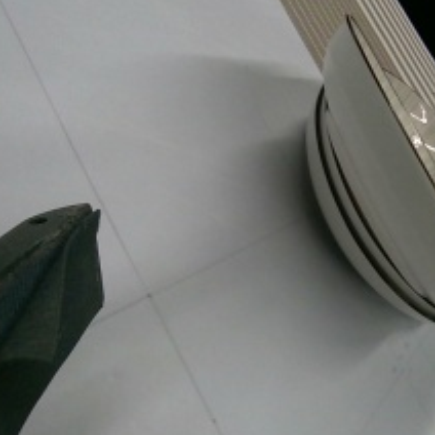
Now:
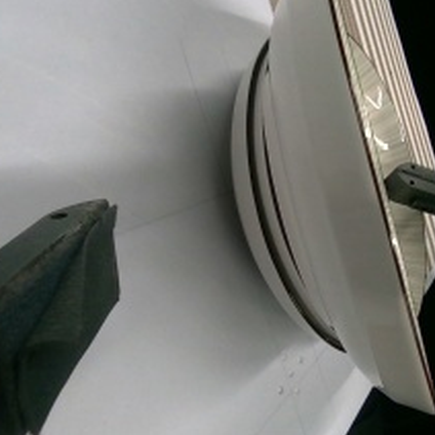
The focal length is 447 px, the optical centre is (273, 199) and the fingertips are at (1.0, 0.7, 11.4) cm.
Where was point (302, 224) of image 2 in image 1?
[387, 224]
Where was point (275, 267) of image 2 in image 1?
[371, 264]
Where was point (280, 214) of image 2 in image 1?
[365, 219]
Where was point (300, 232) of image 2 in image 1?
[387, 231]
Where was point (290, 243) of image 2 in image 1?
[380, 242]
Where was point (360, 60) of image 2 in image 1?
[399, 88]
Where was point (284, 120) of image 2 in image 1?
[349, 141]
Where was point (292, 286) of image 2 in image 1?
[388, 276]
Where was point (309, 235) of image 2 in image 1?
[395, 233]
